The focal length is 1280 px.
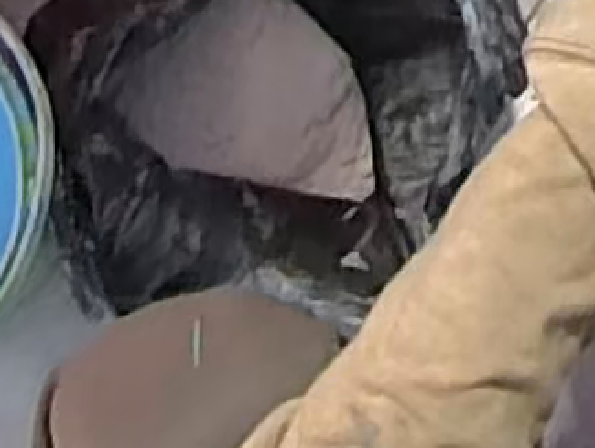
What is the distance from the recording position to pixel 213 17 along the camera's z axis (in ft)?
2.294

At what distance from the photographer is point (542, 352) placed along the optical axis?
34.9 centimetres

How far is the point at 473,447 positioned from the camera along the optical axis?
0.349 m

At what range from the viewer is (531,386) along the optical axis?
1.157ft

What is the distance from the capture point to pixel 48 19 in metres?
0.697

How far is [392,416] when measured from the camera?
13.63 inches

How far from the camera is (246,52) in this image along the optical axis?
0.717 metres

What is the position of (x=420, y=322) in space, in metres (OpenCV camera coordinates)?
(0.033, 0.027, 0.349)

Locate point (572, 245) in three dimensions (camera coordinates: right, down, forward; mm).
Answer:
(74, 6, 341)

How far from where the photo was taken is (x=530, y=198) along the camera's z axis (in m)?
0.337

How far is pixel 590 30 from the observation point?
336 millimetres

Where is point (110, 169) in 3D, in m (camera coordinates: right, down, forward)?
(-0.079, -0.023, 0.549)
